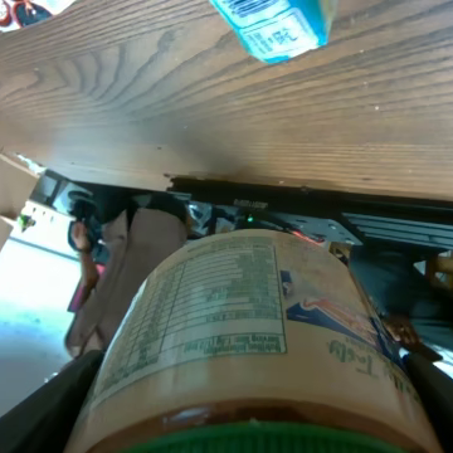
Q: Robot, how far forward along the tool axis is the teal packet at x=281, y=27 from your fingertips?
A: 4.4 centimeters from the fingertips.
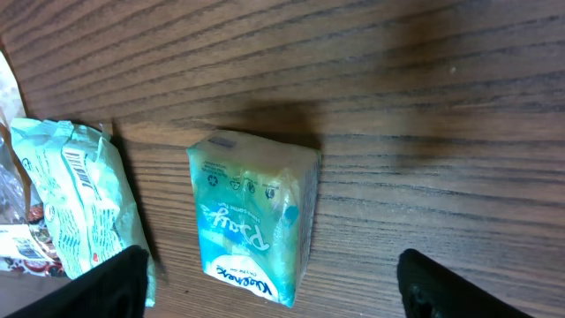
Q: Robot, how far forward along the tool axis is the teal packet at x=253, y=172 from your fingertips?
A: 2.2 centimeters from the fingertips.
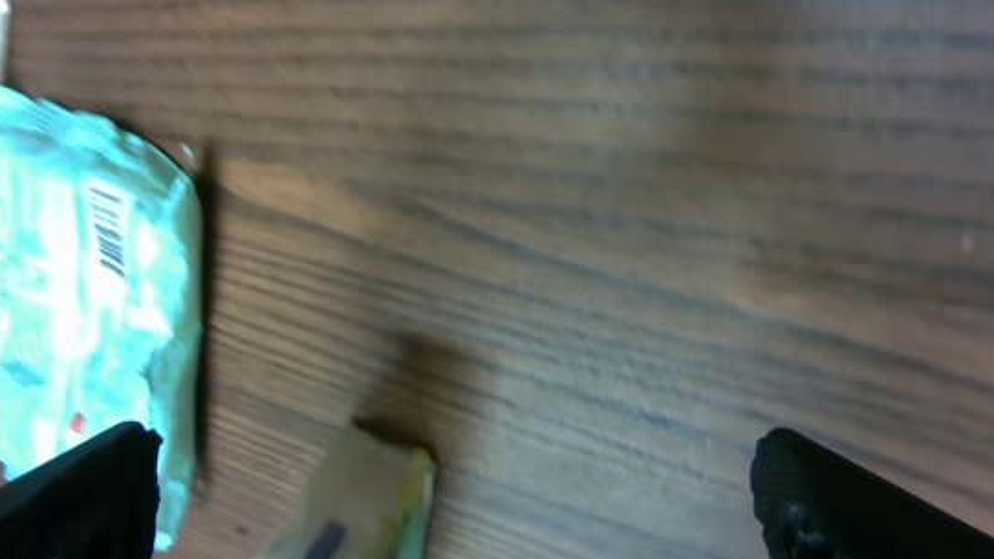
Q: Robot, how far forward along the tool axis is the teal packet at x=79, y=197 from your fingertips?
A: 6.7 centimeters from the fingertips.
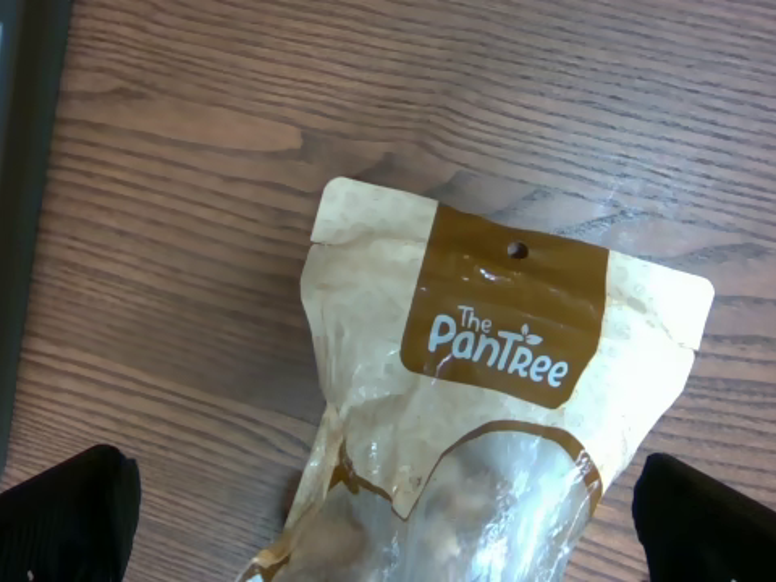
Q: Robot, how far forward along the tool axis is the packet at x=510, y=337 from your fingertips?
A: 8.8 centimeters from the fingertips.
